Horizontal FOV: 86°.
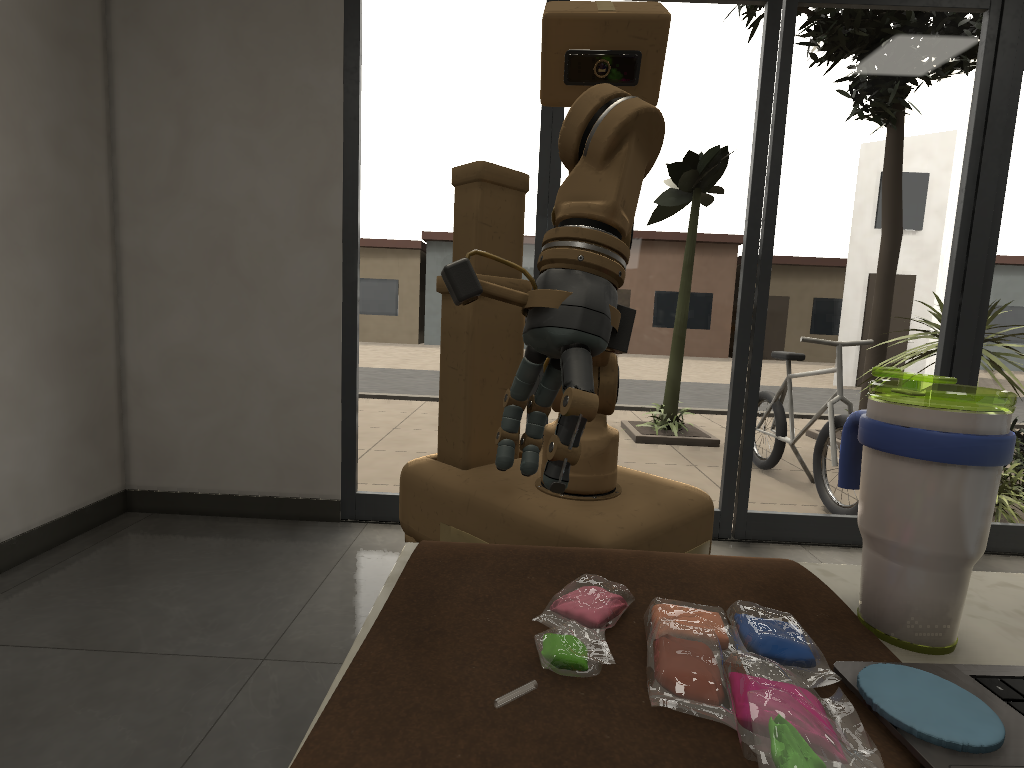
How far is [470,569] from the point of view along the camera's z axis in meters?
0.517

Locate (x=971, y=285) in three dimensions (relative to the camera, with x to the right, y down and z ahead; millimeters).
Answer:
(2015, -432, 2390)

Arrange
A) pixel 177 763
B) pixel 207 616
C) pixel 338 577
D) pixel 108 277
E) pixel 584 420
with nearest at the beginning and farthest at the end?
1. pixel 584 420
2. pixel 177 763
3. pixel 207 616
4. pixel 338 577
5. pixel 108 277

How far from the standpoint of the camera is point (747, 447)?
8.232 feet

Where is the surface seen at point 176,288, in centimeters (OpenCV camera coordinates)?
(-152.5, -43.4, 247.7)

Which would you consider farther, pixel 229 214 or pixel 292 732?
pixel 229 214

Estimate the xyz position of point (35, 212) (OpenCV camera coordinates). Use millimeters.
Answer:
(-1795, -646, 2054)

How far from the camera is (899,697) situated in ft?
1.131

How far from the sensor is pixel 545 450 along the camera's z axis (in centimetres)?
74.5

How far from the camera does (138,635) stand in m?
1.640

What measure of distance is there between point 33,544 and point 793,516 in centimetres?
318.7

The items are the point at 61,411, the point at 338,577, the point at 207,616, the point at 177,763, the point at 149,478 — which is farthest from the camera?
the point at 149,478

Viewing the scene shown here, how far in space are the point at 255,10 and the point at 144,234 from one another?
1.085 meters

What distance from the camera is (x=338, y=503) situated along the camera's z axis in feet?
8.430

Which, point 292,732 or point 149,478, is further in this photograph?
point 149,478

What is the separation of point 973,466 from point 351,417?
7.858 feet

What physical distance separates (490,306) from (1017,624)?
68.7 centimetres

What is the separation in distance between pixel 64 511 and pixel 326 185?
5.728 ft

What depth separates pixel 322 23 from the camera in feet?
7.642

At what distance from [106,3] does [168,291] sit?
4.043 ft

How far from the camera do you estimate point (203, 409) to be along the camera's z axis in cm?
254.1

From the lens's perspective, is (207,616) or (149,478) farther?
(149,478)

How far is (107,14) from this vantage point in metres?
2.343
